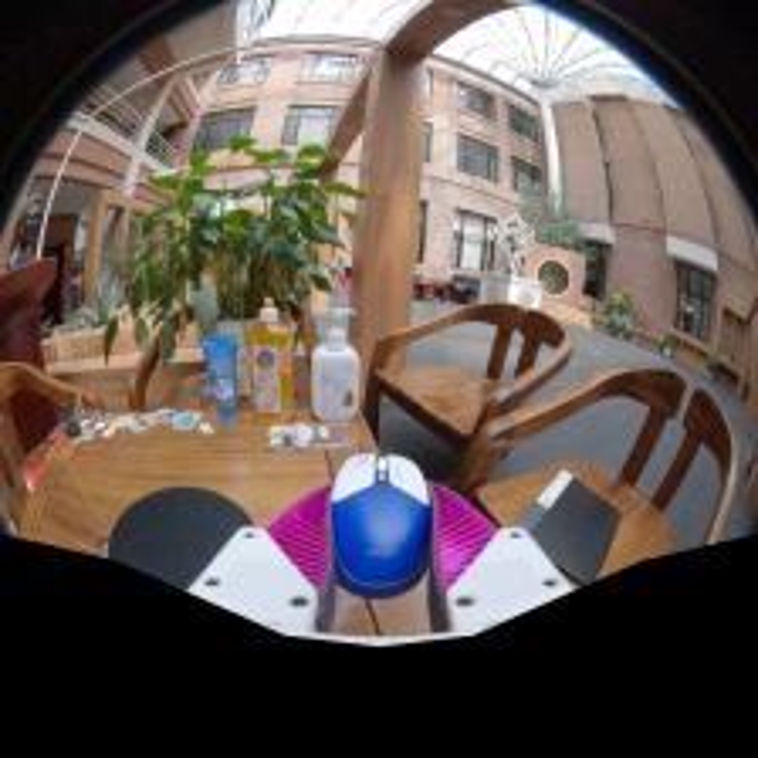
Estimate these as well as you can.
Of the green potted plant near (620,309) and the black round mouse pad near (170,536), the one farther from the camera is the green potted plant.
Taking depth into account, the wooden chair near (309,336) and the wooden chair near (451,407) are 59.8 cm apart.
